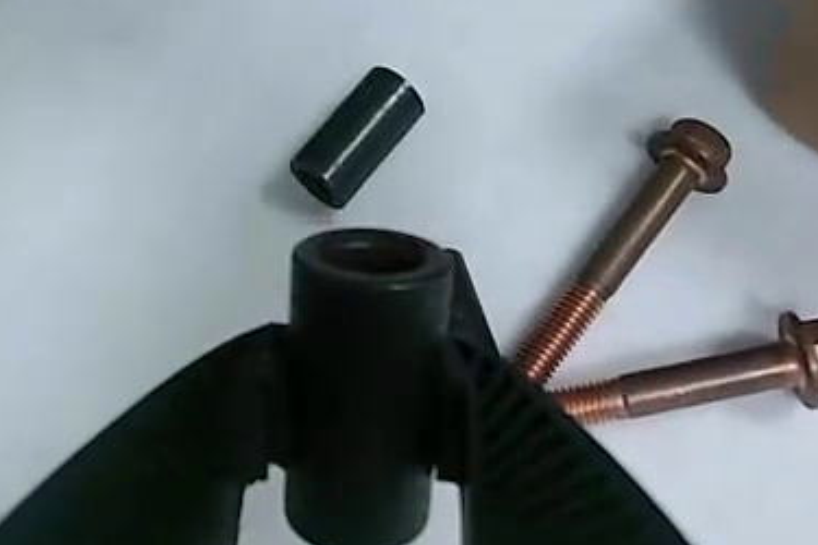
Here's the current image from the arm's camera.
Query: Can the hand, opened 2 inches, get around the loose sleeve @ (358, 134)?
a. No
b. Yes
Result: b
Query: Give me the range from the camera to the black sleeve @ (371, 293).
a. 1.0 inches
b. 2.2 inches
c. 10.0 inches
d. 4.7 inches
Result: d
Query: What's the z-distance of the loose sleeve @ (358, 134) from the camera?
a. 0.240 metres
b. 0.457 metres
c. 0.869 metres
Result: a
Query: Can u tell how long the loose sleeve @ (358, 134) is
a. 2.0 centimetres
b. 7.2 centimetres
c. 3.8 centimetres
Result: c
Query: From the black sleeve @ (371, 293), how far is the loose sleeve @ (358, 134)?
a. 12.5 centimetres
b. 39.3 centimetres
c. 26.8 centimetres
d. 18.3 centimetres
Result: a
